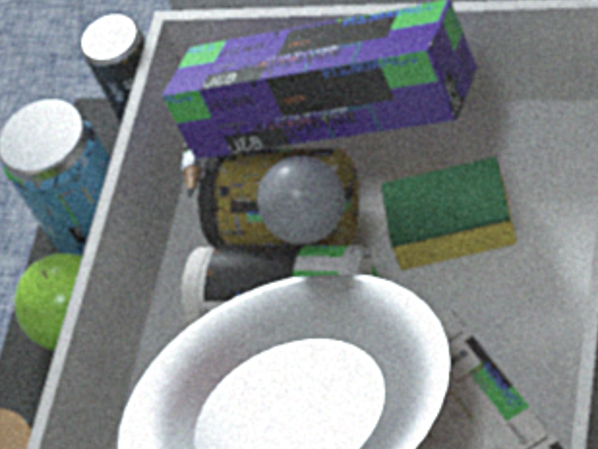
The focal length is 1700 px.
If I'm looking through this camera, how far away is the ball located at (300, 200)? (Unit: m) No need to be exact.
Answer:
1.3 m
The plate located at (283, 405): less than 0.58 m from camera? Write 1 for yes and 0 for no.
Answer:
0
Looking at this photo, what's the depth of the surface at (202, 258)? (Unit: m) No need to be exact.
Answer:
1.3 m
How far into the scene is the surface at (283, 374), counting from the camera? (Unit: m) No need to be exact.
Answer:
1.2 m
